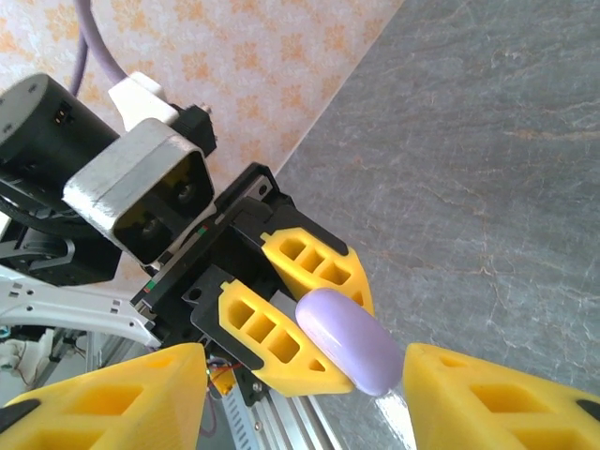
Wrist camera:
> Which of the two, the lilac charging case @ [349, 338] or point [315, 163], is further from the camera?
Point [315, 163]
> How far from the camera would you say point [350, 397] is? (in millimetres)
Roughly 422 mm
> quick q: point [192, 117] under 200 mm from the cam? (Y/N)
Y
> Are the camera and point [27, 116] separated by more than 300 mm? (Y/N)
N
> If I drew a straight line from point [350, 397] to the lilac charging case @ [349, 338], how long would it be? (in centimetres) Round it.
Roughly 33 cm
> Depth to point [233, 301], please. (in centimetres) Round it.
Roughly 15 cm
